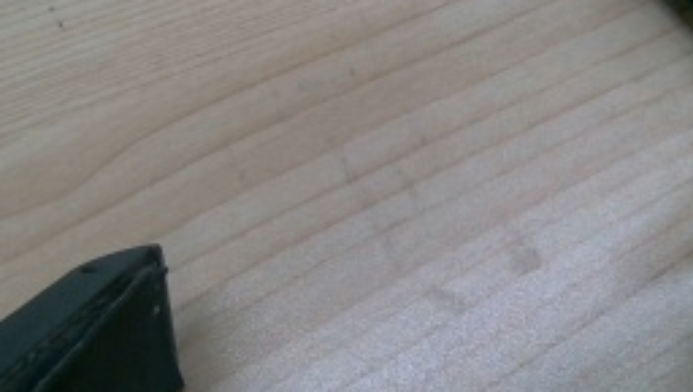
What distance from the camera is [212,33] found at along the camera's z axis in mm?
135

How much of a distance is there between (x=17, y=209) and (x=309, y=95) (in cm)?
6.0

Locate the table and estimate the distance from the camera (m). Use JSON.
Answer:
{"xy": [364, 179], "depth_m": 0.114}

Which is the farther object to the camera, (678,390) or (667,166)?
(667,166)

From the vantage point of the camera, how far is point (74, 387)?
0.211 ft

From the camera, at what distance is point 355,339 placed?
9.8 cm

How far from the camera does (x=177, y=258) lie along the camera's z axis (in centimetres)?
10.8

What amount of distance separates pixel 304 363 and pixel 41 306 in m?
0.043

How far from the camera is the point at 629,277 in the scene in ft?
0.327

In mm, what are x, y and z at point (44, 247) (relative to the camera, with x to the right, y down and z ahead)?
(-55, 10, 111)

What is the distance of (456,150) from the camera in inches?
4.55

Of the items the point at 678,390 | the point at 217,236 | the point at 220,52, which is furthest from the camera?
the point at 220,52

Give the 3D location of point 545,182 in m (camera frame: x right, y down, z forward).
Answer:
(0.038, -0.003, 0.110)

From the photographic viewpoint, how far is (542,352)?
0.309ft

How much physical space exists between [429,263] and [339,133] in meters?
0.033

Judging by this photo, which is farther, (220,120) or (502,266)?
(220,120)

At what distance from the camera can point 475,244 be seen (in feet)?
0.345

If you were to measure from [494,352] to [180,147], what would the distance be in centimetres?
7.2
